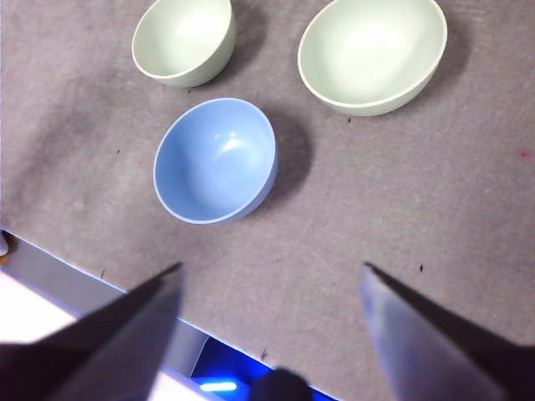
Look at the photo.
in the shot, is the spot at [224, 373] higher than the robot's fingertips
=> No.
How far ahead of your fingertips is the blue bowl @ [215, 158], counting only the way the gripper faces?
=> 12.3 in in the pointing direction.
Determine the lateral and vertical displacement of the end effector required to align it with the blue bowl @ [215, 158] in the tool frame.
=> The gripper should go 2.7 in to the left and 1.6 in down.
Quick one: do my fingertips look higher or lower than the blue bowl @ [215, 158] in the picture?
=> The fingertips are lower in the picture.
